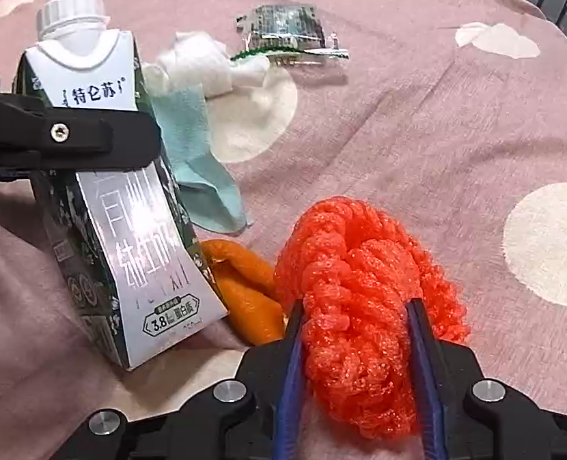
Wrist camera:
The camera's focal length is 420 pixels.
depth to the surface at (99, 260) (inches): 4.9
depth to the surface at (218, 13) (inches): 11.2
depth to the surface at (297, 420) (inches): 3.4
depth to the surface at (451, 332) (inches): 4.8
